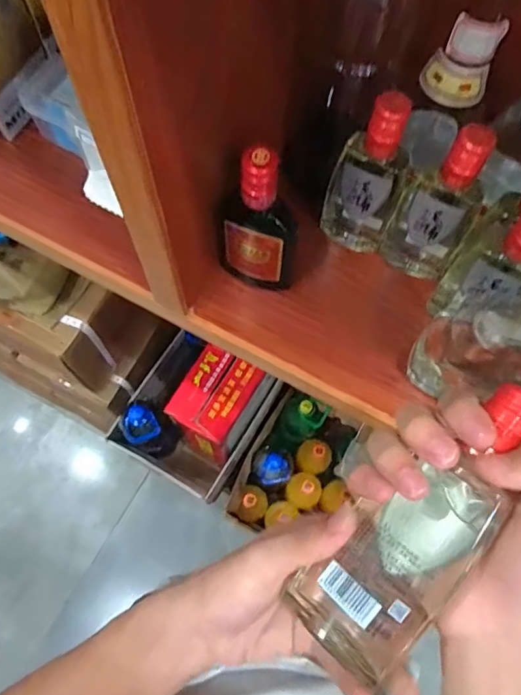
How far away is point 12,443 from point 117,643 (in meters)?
1.524

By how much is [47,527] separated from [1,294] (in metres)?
0.979

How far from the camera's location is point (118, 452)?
1614mm

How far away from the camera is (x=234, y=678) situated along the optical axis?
0.375 m

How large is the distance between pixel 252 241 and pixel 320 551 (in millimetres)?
268

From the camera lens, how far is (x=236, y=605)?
266 mm

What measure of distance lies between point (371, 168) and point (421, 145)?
0.136m

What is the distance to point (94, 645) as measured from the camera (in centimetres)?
32.8

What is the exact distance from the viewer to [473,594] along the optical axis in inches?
9.53

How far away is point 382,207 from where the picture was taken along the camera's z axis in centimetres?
45.9

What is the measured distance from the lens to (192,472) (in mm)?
1376

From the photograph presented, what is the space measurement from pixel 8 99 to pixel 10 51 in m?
0.043

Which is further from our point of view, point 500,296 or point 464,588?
point 500,296

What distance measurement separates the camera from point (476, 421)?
239mm

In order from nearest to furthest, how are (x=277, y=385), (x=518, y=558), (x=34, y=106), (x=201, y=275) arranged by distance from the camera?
1. (x=518, y=558)
2. (x=201, y=275)
3. (x=34, y=106)
4. (x=277, y=385)

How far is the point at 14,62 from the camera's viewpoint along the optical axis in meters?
0.541

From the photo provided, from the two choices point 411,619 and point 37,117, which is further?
point 37,117

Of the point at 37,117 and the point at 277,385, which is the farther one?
the point at 277,385

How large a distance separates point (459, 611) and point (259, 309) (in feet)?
1.276

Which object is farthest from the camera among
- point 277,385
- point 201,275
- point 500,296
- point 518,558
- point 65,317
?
point 277,385

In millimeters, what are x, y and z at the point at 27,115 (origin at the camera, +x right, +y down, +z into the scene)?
(-252, -249, 574)

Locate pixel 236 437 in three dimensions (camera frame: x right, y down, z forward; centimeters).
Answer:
(-5.4, 20.5, 113.6)

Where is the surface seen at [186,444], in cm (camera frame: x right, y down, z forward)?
(-20.1, 26.8, 137.6)
